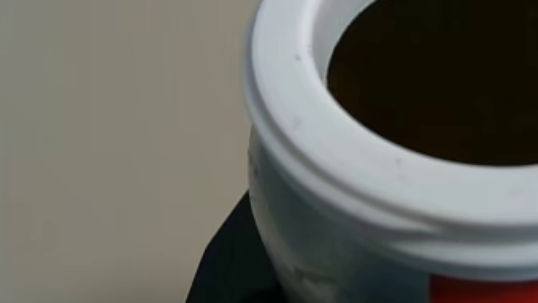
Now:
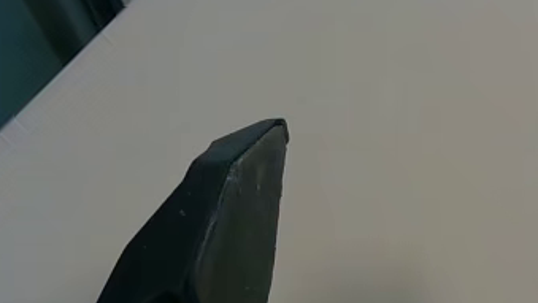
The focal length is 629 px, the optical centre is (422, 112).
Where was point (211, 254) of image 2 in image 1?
on the gripper
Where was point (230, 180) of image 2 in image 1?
on the gripper
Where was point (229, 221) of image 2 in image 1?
on the gripper
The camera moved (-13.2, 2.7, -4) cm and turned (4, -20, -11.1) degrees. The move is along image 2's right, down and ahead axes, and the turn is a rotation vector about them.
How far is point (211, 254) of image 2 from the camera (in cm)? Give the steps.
Match in image 1: it moves with the camera, so can't triangulate
Estimated depth ~ 8.6 cm
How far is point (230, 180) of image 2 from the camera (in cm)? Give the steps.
Match in image 1: it moves with the camera, so can't triangulate
Estimated depth ~ 9.7 cm
